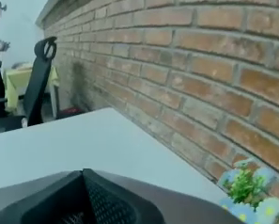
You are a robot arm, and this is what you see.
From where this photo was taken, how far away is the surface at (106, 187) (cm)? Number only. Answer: 8.6
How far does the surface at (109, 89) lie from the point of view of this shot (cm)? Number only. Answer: 71.4
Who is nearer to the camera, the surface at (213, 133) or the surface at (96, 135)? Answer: surface at (213, 133)
